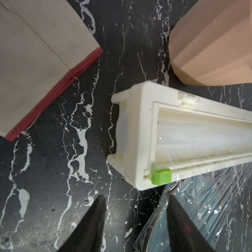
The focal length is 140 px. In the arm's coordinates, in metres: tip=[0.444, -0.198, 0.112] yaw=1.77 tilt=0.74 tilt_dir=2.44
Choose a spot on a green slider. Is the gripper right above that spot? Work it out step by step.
Green slider: at (161, 176)
Where the gripper would land: (90, 164)
Gap right in the picture ≈ 0.036 m
Gap up in the picture ≈ 0.004 m
Picture right, in the arm's axes = (cos(yaw), sin(yaw)) = (cos(1.77), sin(1.77)) = (-0.198, 0.980)
Picture up, in the arm's axes = (-sin(yaw), cos(yaw)) = (-0.980, -0.198)
Move = gap right × picture right + gap up × picture up = 0.036 × (-0.198, 0.980) + 0.004 × (-0.980, -0.198) = (-0.011, 0.034) m
Goal = tip + move = (0.444, -0.198) + (-0.011, 0.034) = (0.433, -0.164) m
Distance to move = √((-0.011)² + 0.034²) = 0.036 m
Lined up (within 0.02 m)? 0.036 ≥ 0.02, so no
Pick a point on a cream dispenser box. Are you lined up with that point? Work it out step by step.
Cream dispenser box: at (183, 135)
Where the gripper would land: (90, 164)
Gap right in the picture ≈ 0.088 m
Gap up in the picture ≈ 0.034 m
Picture right, in the arm's axes = (cos(yaw), sin(yaw)) = (cos(1.77), sin(1.77)) = (-0.198, 0.980)
Picture up, in the arm's axes = (-sin(yaw), cos(yaw)) = (-0.980, -0.198)
Move = gap right × picture right + gap up × picture up = 0.088 × (-0.198, 0.980) + 0.034 × (-0.980, -0.198) = (-0.051, 0.080) m
Goal = tip + move = (0.444, -0.198) + (-0.051, 0.080) = (0.393, -0.118) m
Distance to move = √((-0.051)² + 0.080²) = 0.095 m
Lined up (within 0.02 m)? 0.095 ≥ 0.02, so no
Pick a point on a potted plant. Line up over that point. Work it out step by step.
Potted plant: at (217, 43)
Where the gripper would land: (90, 164)
Gap right in the picture ≈ 0.118 m
Gap up in the picture ≈ 0.133 m
Picture right, in the arm's axes = (cos(yaw), sin(yaw)) = (cos(1.77), sin(1.77)) = (-0.198, 0.980)
Picture up, in the arm's axes = (-sin(yaw), cos(yaw)) = (-0.980, -0.198)
Move = gap right × picture right + gap up × picture up = 0.118 × (-0.198, 0.980) + 0.133 × (-0.980, -0.198) = (-0.154, 0.089) m
Goal = tip + move = (0.444, -0.198) + (-0.154, 0.089) = (0.290, -0.109) m
Distance to move = √((-0.154)² + 0.089²) = 0.178 m
Already lined up (within 0.02 m)? 0.178 ≥ 0.02, so no
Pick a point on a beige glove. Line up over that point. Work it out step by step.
Beige glove: at (5, 61)
Where the gripper would land: (90, 164)
Gap right in the picture ≈ -0.075 m
Gap up in the picture ≈ 0.100 m
Picture right, in the arm's axes = (cos(yaw), sin(yaw)) = (cos(1.77), sin(1.77)) = (-0.198, 0.980)
Picture up, in the arm's axes = (-sin(yaw), cos(yaw)) = (-0.980, -0.198)
Move = gap right × picture right + gap up × picture up = -0.075 × (-0.198, 0.980) + 0.100 × (-0.980, -0.198) = (-0.083, -0.093) m
Goal = tip + move = (0.444, -0.198) + (-0.083, -0.093) = (0.361, -0.291) m
Distance to move = √((-0.083)² + (-0.093)²) = 0.125 m
Already lined up (within 0.02 m)? 0.125 ≥ 0.02, so no
